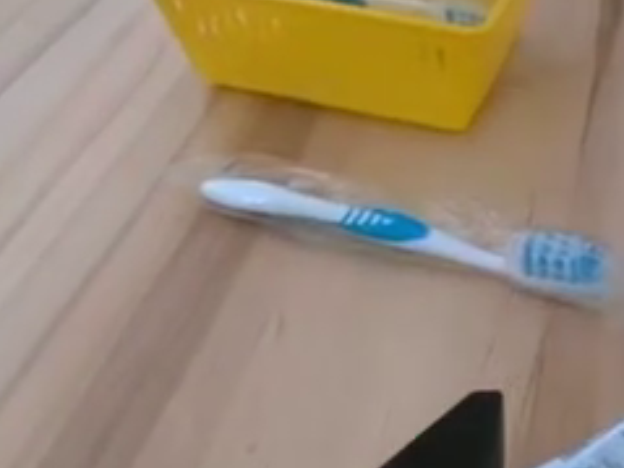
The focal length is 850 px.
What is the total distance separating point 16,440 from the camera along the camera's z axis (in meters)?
0.273

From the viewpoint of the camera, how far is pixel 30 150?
0.380m

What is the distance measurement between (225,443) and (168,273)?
77 mm

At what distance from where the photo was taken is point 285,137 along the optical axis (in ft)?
1.203

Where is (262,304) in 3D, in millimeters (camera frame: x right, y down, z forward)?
(-15, 24, 299)

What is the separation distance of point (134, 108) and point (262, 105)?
0.178 feet

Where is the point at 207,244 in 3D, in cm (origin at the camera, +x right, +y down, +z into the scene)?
(-3.5, 0.4, 32.4)

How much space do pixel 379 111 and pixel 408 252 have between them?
0.082 m

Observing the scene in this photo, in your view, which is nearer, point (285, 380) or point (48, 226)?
point (285, 380)

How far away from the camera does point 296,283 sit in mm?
304

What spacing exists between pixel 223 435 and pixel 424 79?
160mm

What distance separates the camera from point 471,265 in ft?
0.969

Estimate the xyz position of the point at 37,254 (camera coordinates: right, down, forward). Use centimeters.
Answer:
(-9.3, 0.8, 33.2)

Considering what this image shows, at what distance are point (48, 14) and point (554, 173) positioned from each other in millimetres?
268

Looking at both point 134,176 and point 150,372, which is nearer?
point 150,372

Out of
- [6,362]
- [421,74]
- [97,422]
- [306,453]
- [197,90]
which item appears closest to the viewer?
[306,453]

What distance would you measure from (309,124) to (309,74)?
21 millimetres

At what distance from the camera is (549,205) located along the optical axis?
12.42 inches

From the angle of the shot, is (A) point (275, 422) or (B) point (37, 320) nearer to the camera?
(A) point (275, 422)

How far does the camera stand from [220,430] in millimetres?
264

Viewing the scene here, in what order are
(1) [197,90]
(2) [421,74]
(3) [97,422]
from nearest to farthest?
(3) [97,422]
(2) [421,74]
(1) [197,90]

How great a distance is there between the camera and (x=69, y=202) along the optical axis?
0.351 m

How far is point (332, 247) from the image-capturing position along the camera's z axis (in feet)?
1.035
